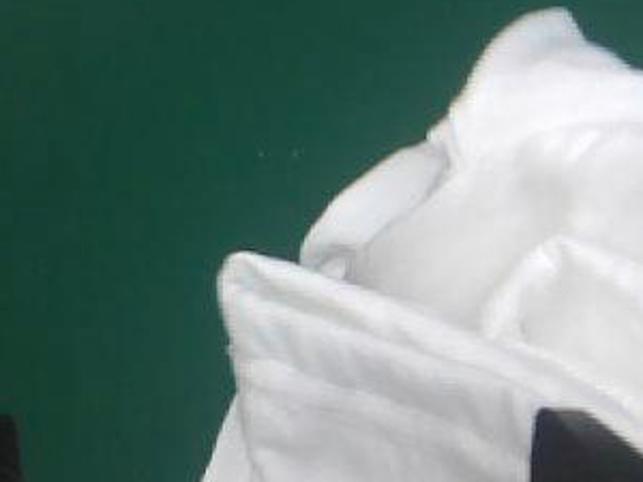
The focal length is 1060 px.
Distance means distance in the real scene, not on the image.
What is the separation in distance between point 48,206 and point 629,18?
0.22 m

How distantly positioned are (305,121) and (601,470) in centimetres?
22.1

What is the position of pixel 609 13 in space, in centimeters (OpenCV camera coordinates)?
(7.0, -5.5, 26.2)

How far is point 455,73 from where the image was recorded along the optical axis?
0.29 meters

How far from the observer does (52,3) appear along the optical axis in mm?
410

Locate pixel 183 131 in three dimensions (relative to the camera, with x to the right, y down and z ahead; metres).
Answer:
(-0.046, -0.036, 0.346)

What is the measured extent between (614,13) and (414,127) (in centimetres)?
5.9

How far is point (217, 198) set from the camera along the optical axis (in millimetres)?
329

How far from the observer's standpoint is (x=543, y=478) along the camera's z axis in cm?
11.7

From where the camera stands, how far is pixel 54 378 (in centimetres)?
35.8

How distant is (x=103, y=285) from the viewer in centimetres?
35.3

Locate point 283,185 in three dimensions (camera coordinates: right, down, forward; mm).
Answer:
(-11, -17, 314)

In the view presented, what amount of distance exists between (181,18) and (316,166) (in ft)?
0.29

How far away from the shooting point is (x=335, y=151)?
1.001ft

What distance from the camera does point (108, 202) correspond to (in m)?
0.36

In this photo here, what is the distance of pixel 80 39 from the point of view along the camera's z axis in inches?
15.48

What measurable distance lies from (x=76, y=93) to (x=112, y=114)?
2.5 centimetres
